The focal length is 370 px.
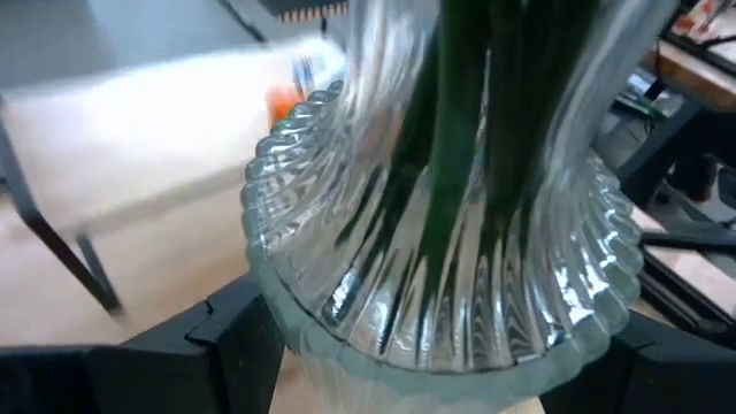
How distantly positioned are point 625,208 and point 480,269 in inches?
1.40

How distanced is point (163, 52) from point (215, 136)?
205.7 centimetres

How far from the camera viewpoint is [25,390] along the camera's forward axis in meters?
0.036

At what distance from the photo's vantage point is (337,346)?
0.061 meters

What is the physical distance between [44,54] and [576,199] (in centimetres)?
252.9

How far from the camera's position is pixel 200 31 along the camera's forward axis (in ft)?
7.214

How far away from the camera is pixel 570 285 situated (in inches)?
2.41

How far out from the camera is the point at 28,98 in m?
0.367

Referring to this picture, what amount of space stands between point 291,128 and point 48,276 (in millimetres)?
485

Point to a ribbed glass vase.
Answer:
[437,265]

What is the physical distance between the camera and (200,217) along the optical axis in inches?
19.57

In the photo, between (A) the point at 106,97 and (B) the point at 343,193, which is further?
(A) the point at 106,97

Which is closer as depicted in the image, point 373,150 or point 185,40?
point 373,150

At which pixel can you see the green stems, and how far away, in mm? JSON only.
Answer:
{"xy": [461, 137], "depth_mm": 55}

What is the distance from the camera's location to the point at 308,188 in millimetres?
69

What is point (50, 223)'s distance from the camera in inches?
11.60

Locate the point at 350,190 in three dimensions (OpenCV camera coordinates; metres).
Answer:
(-0.004, -0.003, 0.065)

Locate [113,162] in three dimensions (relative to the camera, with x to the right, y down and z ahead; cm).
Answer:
(-23.8, -4.4, 34.2)

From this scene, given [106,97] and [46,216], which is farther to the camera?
[106,97]
